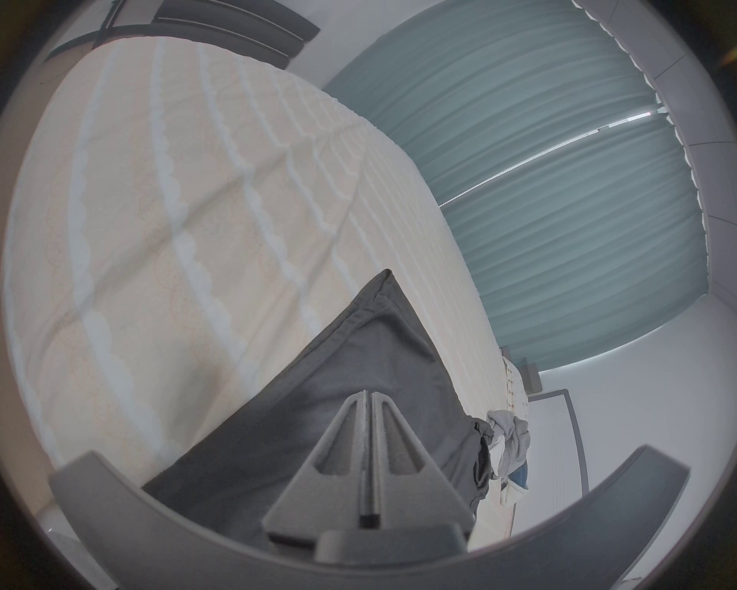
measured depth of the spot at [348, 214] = 11in
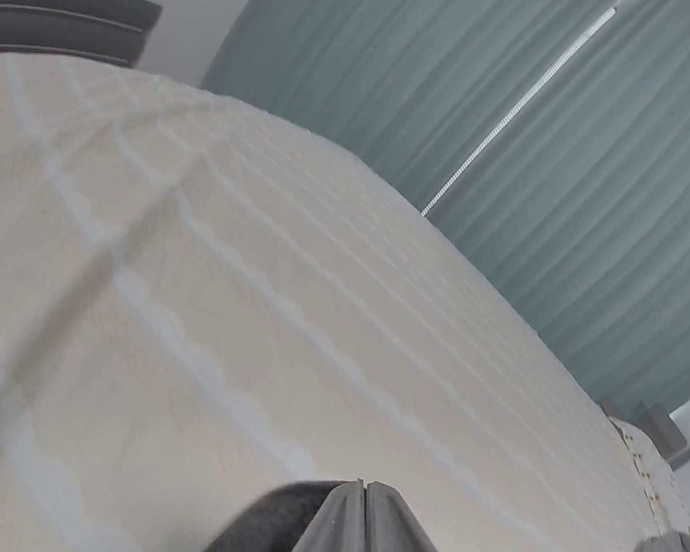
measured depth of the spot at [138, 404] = 4in
